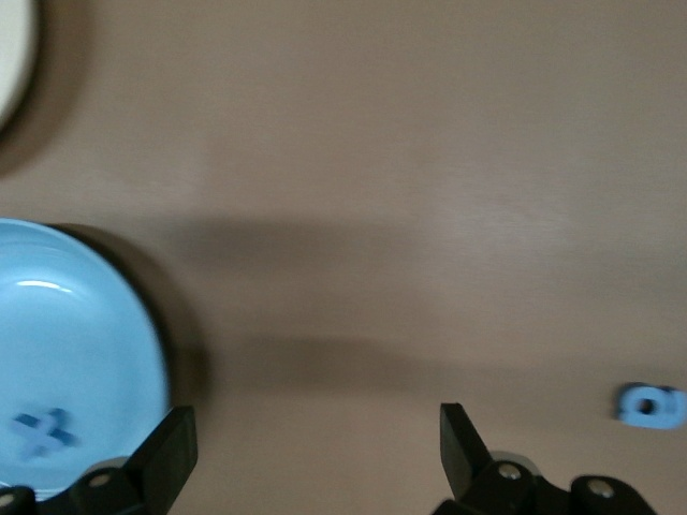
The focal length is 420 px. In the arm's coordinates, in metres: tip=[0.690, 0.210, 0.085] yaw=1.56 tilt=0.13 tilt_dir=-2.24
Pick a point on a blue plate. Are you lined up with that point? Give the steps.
Blue plate: at (84, 397)
Where the gripper would land: (341, 351)
Gap right in the picture ≈ -0.165 m
Gap up in the picture ≈ -0.031 m
Picture right, in the arm's axes = (cos(yaw), sin(yaw)) = (cos(1.56), sin(1.56)) = (0.011, 1.000)
Picture up, in the arm's axes = (-sin(yaw), cos(yaw)) = (-1.000, 0.011)
Move = gap right × picture right + gap up × picture up = -0.165 × (0.011, 1.000) + (-0.031) × (-1.000, 0.011) = (0.029, -0.165) m
New position = tip + move = (0.690, 0.210) + (0.029, -0.165) = (0.719, 0.045) m
Length of the move = √(0.029² + (-0.165)²) = 0.168 m
Lined up (within 0.02 m)? 0.168 ≥ 0.02, so no
